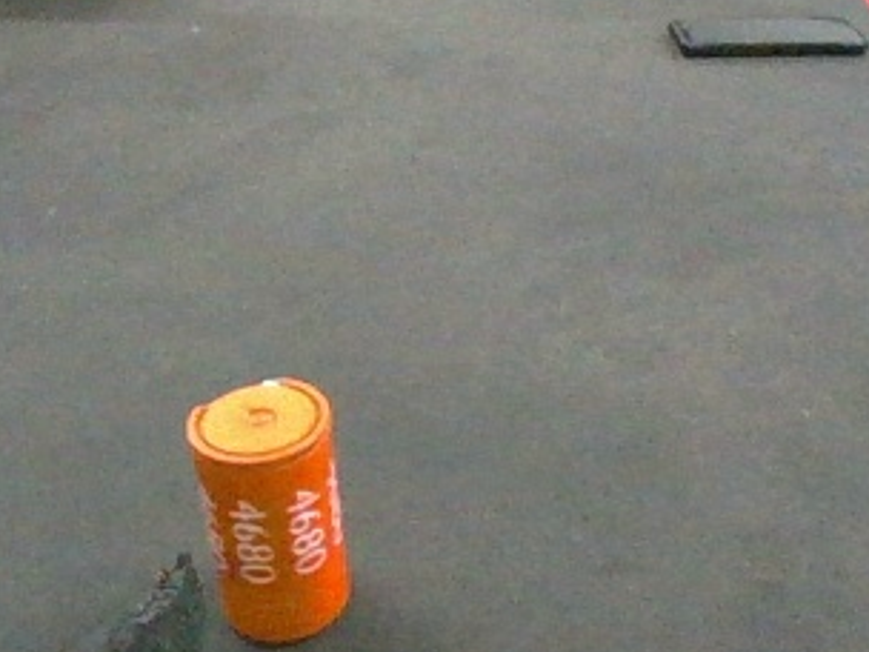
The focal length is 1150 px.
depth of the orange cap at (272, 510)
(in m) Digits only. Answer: 0.360
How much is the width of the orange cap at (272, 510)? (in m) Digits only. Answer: 0.041
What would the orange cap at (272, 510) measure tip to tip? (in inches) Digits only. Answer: 3.5
